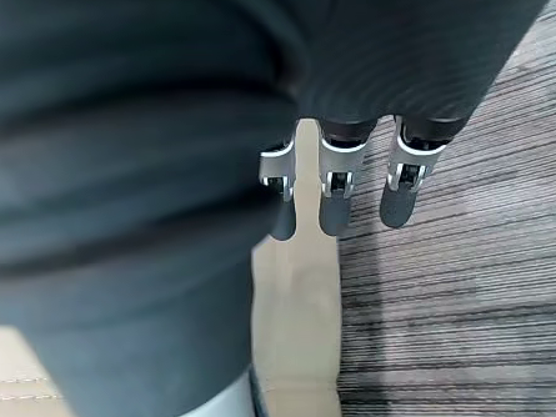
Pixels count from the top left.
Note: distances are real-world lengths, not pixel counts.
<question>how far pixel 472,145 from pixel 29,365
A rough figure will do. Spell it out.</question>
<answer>Forty-six centimetres</answer>
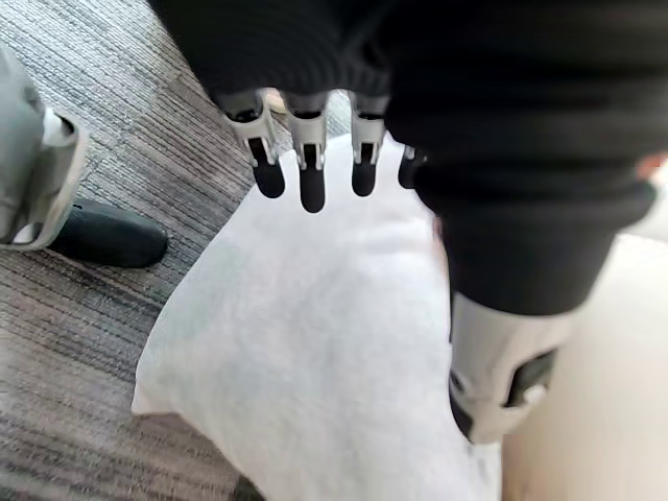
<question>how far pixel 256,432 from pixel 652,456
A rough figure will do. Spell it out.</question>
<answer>Twenty-two centimetres</answer>
